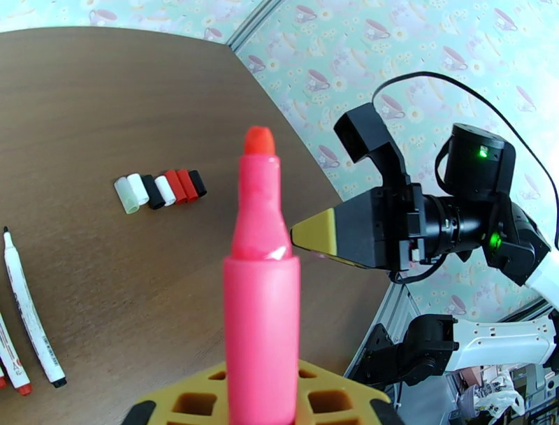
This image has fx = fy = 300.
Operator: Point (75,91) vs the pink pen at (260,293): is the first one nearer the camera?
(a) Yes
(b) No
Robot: (b) No
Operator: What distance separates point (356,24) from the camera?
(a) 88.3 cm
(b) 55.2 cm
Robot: (b) 55.2 cm
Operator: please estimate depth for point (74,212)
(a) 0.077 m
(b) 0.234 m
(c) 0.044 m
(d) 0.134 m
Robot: (b) 0.234 m
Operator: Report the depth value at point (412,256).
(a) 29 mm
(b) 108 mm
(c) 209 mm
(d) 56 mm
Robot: (c) 209 mm
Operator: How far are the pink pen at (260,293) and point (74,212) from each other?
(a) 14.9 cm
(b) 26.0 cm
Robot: (b) 26.0 cm
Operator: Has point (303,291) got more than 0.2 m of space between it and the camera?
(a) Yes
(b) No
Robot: (a) Yes
